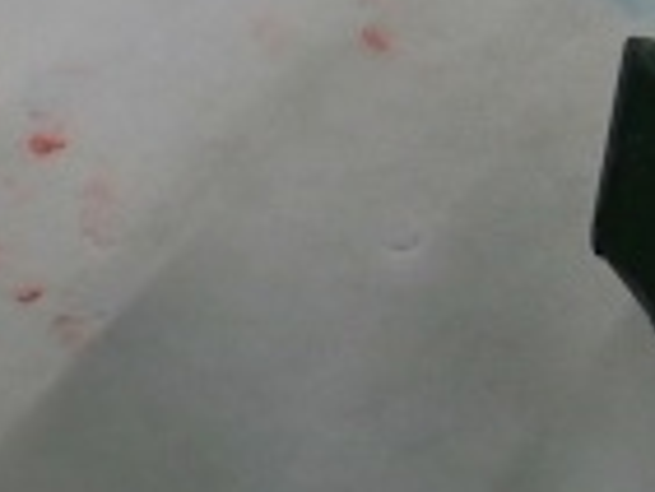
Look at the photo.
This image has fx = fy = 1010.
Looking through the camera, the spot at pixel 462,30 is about 13.4 centimeters away.
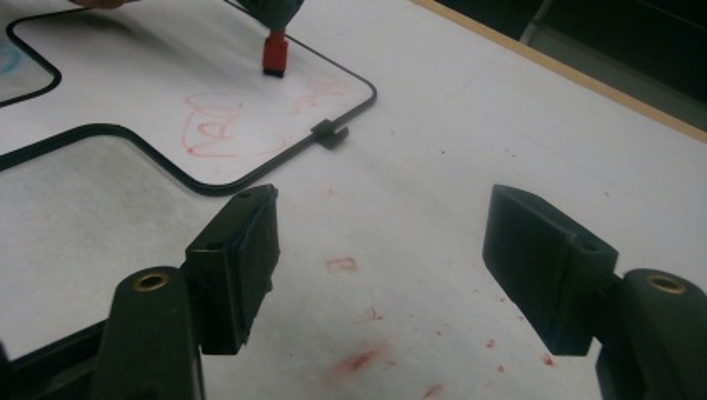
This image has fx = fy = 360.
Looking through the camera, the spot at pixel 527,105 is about 31.8 centimeters away.
